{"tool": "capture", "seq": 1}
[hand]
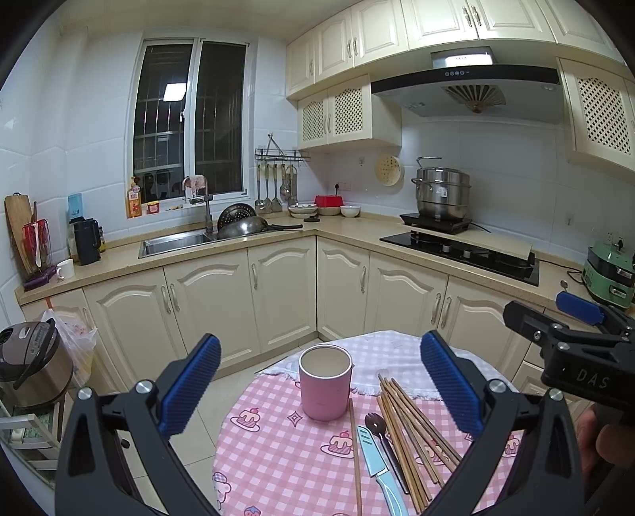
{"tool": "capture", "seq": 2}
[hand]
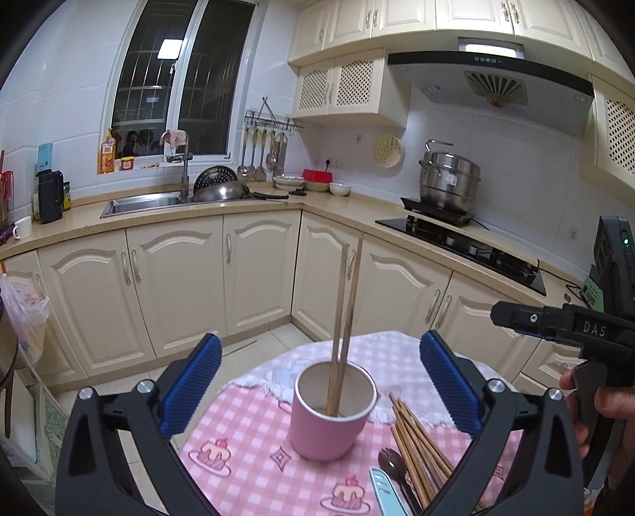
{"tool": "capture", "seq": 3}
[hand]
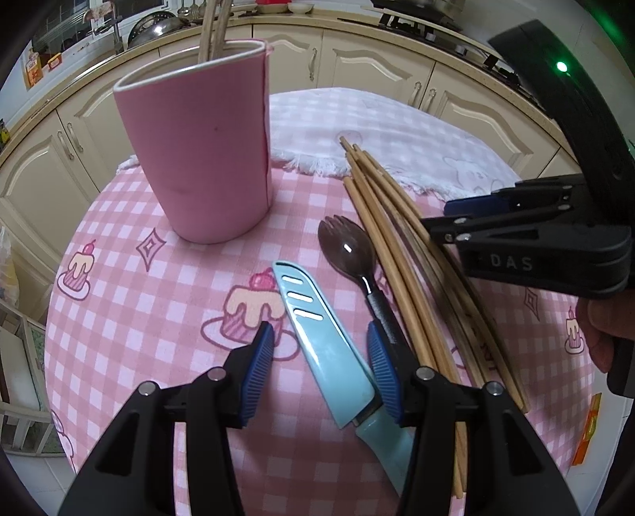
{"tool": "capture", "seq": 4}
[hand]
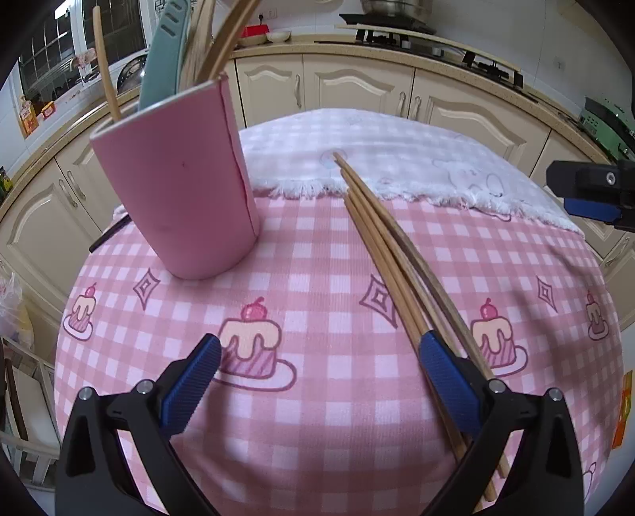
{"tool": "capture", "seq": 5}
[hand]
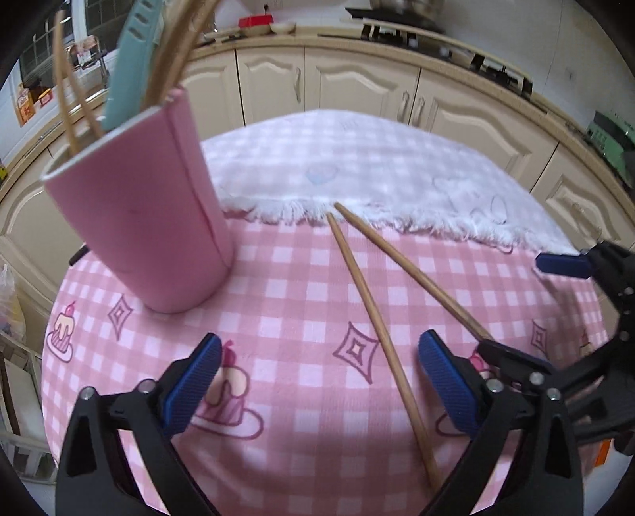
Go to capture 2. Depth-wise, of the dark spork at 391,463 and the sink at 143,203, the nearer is the dark spork.
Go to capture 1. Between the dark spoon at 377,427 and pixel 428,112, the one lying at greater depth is pixel 428,112.
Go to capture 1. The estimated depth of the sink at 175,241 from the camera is 124.2 cm.
